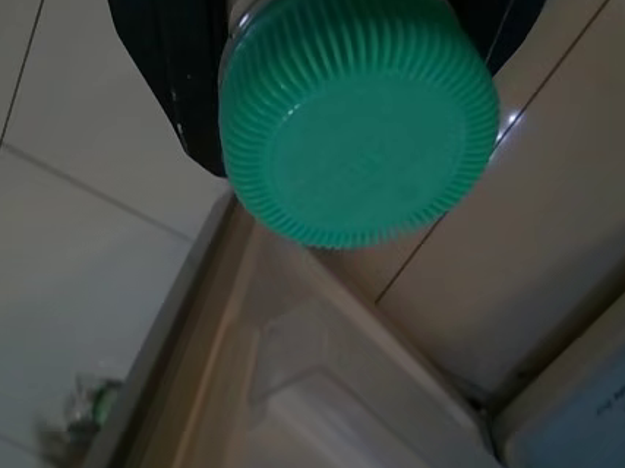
> I want to know how far the spot at (515, 253) is from the camera. In centimetres, please. Digits only.
85.9
> I'm trying to figure out if the spot at (340, 285) or the spot at (438, 119) is closer to the camera. Which?
spot at (438, 119)
> How far away from the viewer does the spot at (62, 419) sit (centimetres)? Digits only.
101.7
> How far from the camera would you say the spot at (413, 189) is (centimetres)? Digits only.
7.3
> How far is the spot at (359, 168) from me, looking through this camera (centimetres)? Digits only.
7.0
> What's the camera's distance to the spot at (410, 146) (centimetres)? Digits only.
6.9
